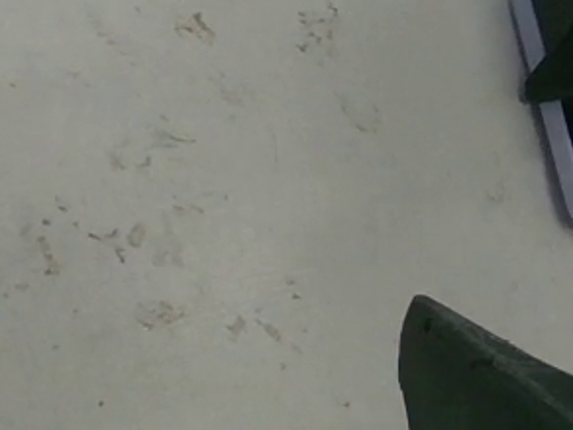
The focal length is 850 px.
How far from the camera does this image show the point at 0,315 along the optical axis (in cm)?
29.7

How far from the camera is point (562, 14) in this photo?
507 millimetres

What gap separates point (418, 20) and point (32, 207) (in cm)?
24.6

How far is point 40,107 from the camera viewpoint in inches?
12.91

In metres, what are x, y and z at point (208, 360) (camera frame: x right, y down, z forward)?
(-0.032, 0.058, 0.338)

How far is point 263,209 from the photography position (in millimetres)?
374

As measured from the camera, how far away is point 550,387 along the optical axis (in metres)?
0.103

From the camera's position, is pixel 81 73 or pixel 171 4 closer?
pixel 81 73

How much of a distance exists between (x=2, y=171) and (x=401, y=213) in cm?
19.3

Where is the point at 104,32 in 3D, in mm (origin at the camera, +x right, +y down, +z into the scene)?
(-78, -78, 355)

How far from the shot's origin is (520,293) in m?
0.447

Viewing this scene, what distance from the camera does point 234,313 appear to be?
0.351m

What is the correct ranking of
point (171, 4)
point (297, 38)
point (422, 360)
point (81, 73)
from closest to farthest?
1. point (422, 360)
2. point (81, 73)
3. point (171, 4)
4. point (297, 38)

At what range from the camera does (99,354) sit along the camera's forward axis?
1.029ft

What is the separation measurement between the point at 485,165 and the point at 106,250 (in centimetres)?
22.1

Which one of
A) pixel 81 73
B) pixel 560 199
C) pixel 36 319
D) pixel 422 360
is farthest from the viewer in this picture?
pixel 560 199

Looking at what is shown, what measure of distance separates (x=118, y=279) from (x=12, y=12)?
117mm

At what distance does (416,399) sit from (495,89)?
1.205ft

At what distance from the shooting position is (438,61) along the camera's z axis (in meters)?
0.463

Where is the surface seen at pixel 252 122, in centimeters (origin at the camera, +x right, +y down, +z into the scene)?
(-1.7, -4.1, 38.4)

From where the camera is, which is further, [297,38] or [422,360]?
[297,38]

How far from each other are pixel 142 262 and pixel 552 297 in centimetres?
22.9

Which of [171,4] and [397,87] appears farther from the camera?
[397,87]
